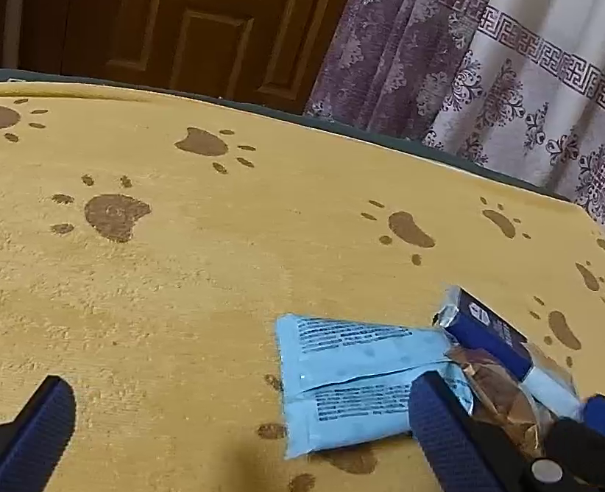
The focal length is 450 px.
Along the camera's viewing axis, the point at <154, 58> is 107.4 centimetres out.
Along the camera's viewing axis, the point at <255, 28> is 108.5 centimetres out.
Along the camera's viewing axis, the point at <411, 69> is 82.2 centimetres out.
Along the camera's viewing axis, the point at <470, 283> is 33.6 centimetres out.
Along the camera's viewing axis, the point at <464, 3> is 73.3 centimetres out.
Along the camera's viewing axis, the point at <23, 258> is 20.4 centimetres out.
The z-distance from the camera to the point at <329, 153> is 40.7 centimetres.
